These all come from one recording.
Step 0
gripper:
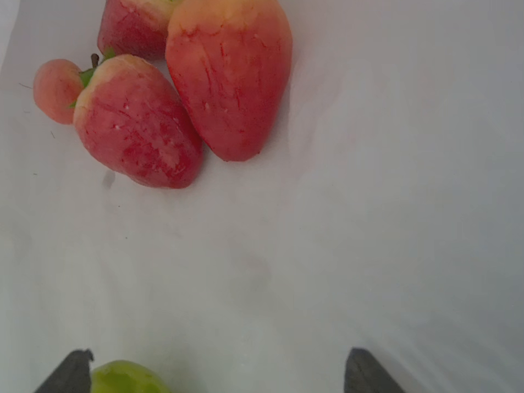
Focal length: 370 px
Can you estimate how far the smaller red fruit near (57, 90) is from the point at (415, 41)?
19.0cm.
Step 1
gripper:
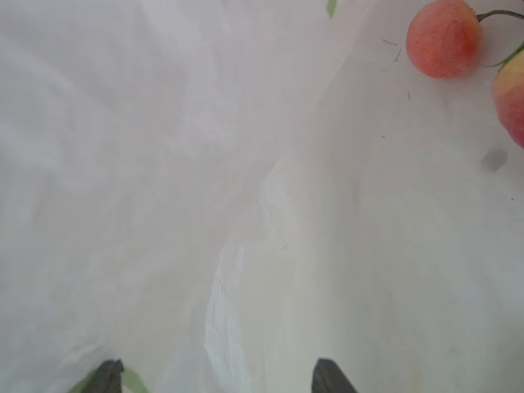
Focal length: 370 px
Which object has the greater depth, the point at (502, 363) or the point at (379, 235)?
The point at (379, 235).
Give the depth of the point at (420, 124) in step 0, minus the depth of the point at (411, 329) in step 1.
-7.3cm.
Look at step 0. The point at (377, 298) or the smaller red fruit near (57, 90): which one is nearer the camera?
The point at (377, 298).
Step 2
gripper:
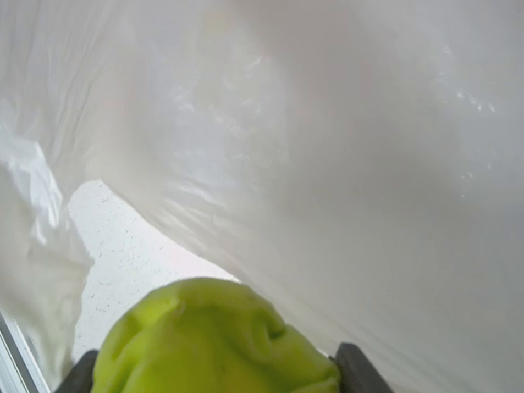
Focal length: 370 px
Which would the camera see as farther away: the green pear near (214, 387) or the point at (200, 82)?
The point at (200, 82).
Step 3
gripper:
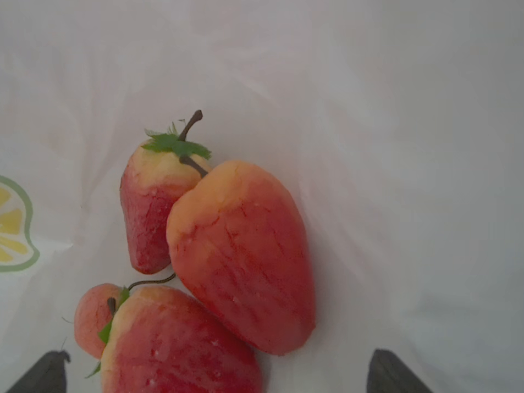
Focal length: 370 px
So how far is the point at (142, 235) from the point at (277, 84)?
10.2cm.
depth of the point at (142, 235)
18.0cm.
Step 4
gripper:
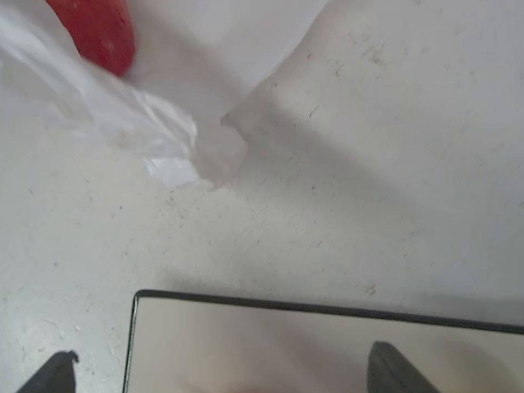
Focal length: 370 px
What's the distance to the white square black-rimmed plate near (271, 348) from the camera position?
18.9cm.
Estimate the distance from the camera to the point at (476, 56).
24.7cm.
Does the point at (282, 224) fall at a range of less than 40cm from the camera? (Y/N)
Y.
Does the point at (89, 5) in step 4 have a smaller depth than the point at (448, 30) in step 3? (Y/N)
N.
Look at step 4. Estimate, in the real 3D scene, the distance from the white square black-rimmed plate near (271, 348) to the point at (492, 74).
19.6cm.
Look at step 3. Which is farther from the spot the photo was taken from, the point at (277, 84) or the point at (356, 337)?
The point at (277, 84).
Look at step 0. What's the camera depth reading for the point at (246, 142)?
16.5cm.
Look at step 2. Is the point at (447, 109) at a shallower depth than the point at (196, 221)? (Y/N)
Y.
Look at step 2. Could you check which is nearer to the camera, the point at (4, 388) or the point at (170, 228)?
The point at (170, 228).
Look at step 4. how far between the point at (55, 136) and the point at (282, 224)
14.2cm.
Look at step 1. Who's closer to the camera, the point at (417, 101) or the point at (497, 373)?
The point at (497, 373).
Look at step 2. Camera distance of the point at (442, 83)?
16.4cm.
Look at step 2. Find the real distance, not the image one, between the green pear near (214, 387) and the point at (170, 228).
12.8cm.
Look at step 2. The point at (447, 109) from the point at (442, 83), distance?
1.0cm.
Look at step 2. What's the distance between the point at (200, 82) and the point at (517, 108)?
12.9cm.
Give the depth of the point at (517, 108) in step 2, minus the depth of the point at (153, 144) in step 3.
-2.6cm.
